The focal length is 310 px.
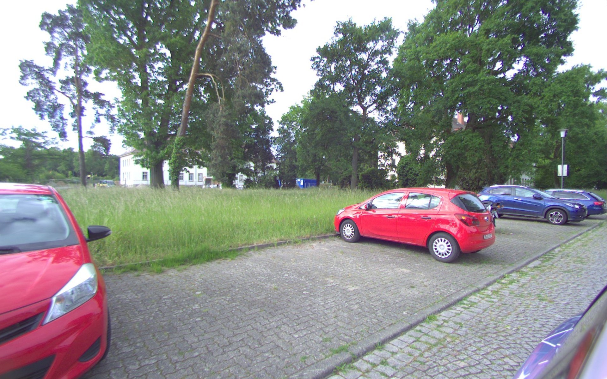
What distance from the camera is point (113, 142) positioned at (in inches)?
1520

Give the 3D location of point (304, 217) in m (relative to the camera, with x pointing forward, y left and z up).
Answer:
(9.13, -0.14, -0.90)

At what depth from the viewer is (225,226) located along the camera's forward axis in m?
7.55

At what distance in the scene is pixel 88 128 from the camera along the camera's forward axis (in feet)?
125

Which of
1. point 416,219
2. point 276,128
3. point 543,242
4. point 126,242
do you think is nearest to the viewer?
point 126,242

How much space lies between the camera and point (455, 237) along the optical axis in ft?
20.7

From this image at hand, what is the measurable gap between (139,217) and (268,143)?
49.4 metres

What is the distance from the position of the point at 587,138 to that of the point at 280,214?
6469cm

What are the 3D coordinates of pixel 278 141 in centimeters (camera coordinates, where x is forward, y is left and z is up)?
(5227, 349, 714)

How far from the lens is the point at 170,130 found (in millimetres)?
27851

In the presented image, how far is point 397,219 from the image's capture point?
286 inches

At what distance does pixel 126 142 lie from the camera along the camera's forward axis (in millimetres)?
28151

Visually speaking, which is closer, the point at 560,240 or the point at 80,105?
the point at 560,240

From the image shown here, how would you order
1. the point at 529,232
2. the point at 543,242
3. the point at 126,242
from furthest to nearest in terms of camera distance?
1. the point at 529,232
2. the point at 543,242
3. the point at 126,242

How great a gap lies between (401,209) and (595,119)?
69.2 meters

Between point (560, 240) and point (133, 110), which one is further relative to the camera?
point (133, 110)

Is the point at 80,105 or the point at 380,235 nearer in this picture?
the point at 380,235

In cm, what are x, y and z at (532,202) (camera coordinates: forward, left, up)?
(1375, -1020, -70)

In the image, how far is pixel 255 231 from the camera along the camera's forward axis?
807 centimetres

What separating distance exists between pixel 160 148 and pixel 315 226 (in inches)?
888

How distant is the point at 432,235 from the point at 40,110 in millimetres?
44875

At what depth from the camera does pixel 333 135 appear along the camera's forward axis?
31.7 metres

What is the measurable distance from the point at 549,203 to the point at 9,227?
16942 mm
